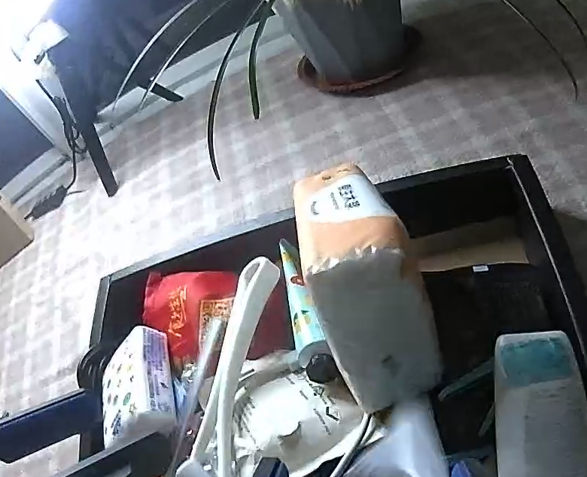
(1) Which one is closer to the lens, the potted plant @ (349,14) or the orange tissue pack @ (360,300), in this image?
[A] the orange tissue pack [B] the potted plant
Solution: [A] the orange tissue pack
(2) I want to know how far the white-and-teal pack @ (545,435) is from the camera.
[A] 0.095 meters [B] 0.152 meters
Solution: [B] 0.152 meters
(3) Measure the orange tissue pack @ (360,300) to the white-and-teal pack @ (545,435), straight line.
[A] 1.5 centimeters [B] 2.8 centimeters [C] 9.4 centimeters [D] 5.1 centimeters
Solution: [C] 9.4 centimeters
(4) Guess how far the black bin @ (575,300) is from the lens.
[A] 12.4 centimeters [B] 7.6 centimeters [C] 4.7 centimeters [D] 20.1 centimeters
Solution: [D] 20.1 centimeters
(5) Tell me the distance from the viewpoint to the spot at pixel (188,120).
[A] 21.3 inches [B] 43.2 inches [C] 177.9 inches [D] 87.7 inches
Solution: [A] 21.3 inches
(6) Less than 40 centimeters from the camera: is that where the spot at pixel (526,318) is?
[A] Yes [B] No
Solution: [A] Yes
